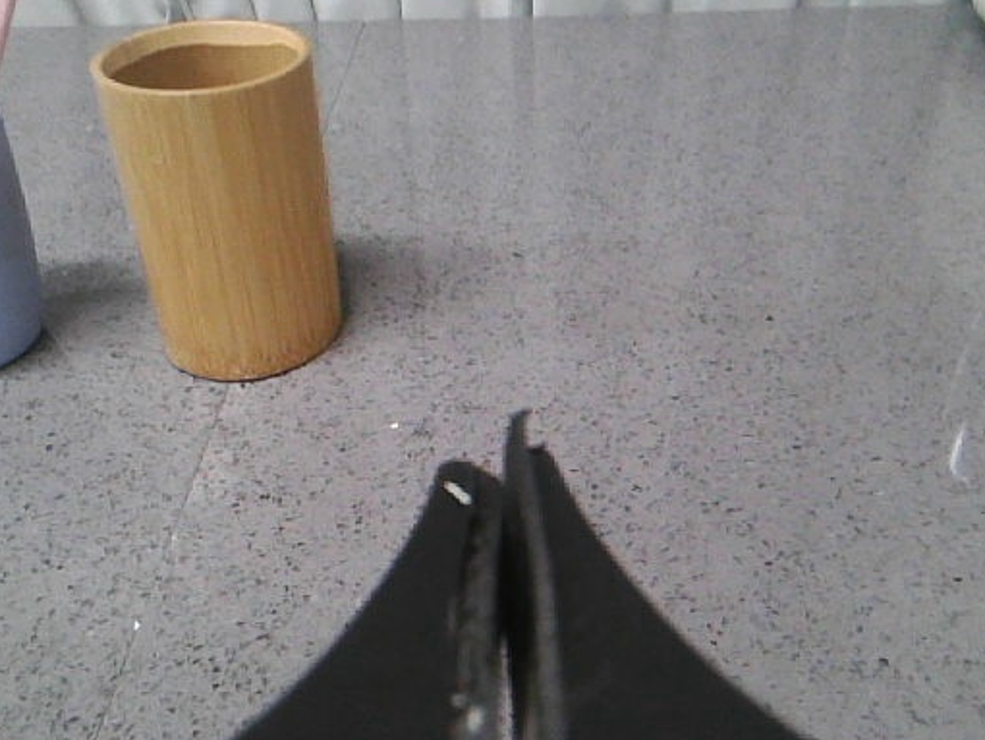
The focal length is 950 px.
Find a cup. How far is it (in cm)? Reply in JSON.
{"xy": [209, 109], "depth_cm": 33.9}
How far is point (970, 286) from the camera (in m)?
0.448
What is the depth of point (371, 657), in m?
0.073
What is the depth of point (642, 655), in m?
0.073
